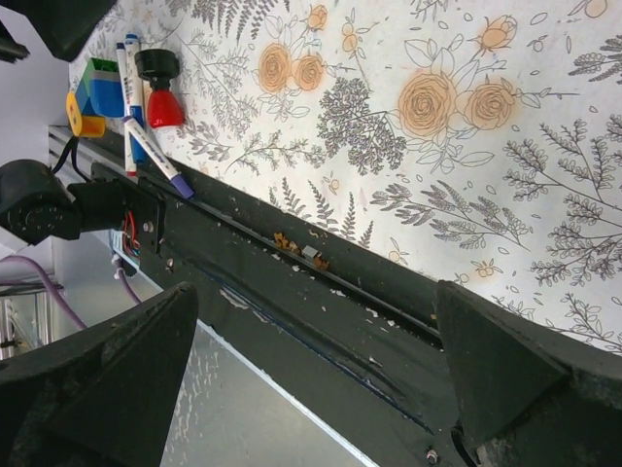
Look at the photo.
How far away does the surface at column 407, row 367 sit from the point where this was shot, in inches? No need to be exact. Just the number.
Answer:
12
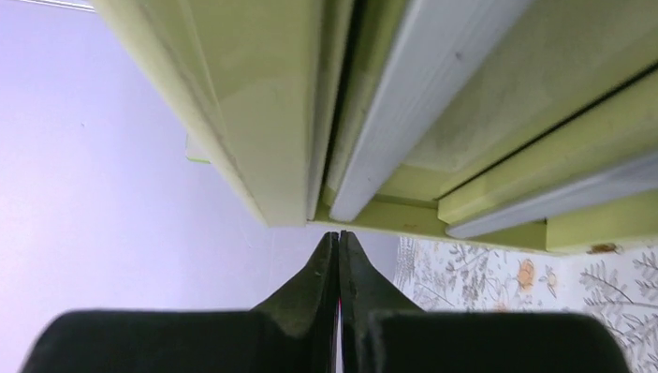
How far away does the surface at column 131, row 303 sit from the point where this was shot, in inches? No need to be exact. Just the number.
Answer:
29
